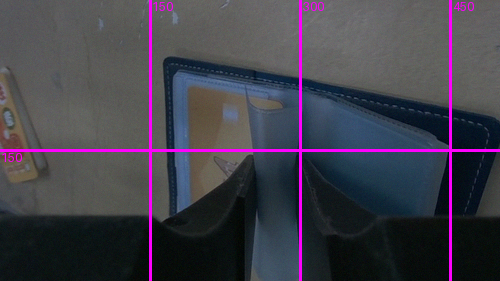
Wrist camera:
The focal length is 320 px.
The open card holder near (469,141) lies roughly 7.9 centimeters from the fingertips.
